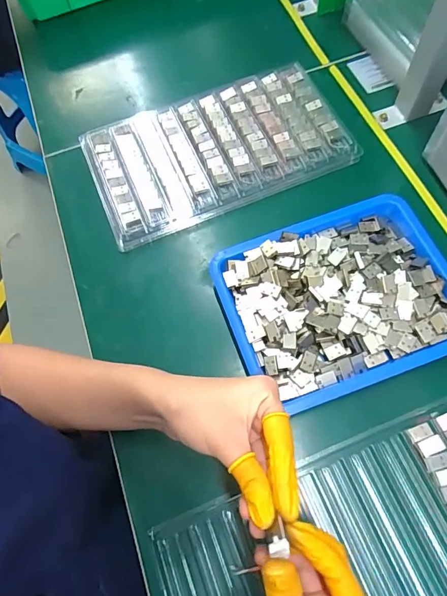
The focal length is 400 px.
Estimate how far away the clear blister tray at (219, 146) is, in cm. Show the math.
Edge pixels: (98, 194), (331, 108)
Physical size ≈ 29.5 cm
Apparent size = √((331 − 98)² + (194 − 108)²) = 248 px
Depth = focal length × physical size ÷ apparent size = 400 × 29.5 ÷ 248 = 47.6 cm
